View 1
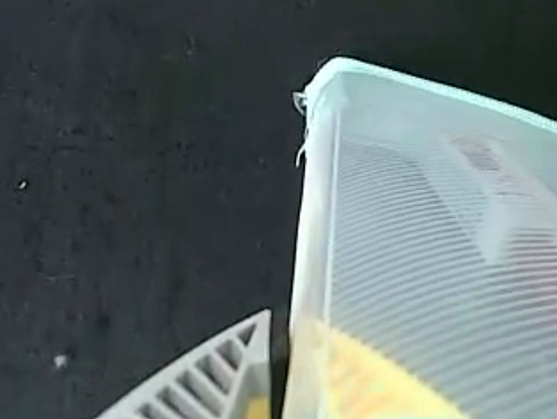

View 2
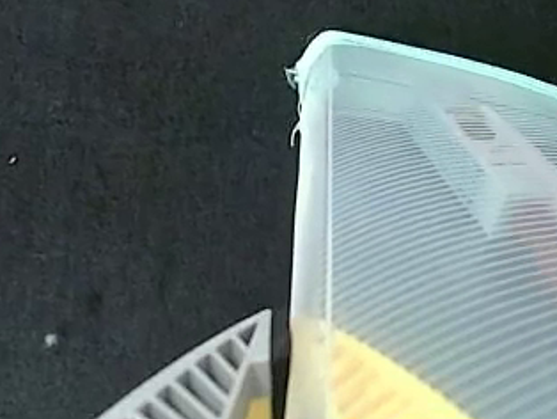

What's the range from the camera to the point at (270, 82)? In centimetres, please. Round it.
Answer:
approximately 20cm
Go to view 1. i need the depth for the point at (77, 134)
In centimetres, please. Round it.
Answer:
approximately 22cm
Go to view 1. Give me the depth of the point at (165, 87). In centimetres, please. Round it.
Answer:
approximately 22cm
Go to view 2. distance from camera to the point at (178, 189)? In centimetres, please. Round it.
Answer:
approximately 20cm
